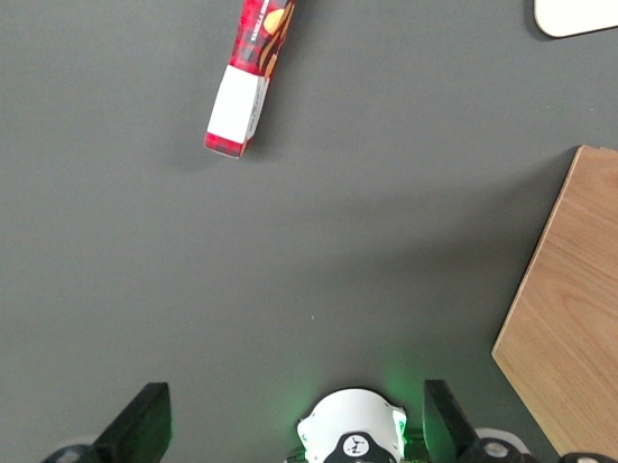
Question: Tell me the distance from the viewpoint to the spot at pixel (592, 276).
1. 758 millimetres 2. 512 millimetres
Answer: 2. 512 millimetres

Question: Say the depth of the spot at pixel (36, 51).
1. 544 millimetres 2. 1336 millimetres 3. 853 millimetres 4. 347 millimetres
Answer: 1. 544 millimetres

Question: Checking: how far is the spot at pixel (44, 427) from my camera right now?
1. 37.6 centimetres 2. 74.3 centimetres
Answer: 2. 74.3 centimetres

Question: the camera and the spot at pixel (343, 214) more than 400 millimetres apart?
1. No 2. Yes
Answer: 2. Yes

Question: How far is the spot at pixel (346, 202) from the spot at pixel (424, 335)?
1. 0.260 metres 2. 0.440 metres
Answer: 1. 0.260 metres

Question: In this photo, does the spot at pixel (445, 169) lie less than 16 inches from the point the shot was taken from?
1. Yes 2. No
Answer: 2. No

